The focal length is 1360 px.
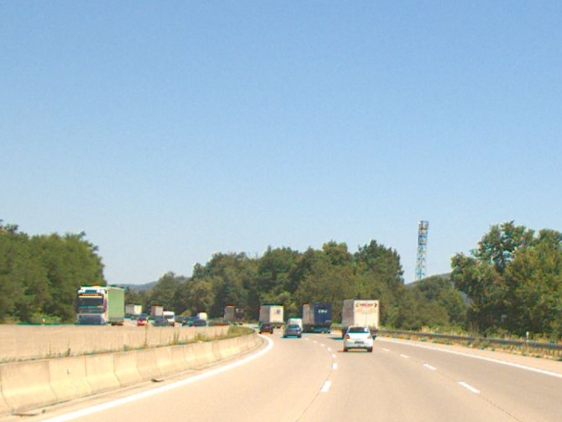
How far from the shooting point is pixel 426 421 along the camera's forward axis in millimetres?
22222

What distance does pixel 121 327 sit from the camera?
49052mm

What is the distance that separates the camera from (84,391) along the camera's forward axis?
29958mm

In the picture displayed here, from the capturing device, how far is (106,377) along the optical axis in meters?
33.2
